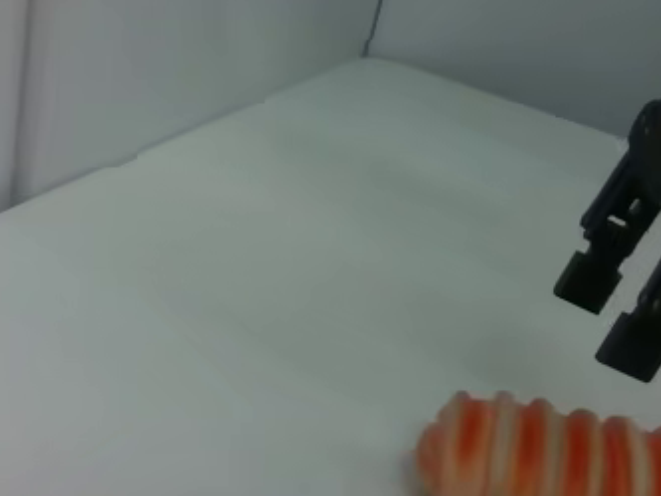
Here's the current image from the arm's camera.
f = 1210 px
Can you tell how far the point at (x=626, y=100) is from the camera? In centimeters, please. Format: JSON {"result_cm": 83}
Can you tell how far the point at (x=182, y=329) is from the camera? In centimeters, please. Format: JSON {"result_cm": 50}
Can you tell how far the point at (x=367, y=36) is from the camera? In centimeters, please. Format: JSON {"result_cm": 86}
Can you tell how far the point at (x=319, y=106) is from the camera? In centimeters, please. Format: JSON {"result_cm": 76}
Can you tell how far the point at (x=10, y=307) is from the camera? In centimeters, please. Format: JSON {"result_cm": 48}
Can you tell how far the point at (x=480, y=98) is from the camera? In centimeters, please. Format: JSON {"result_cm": 84}
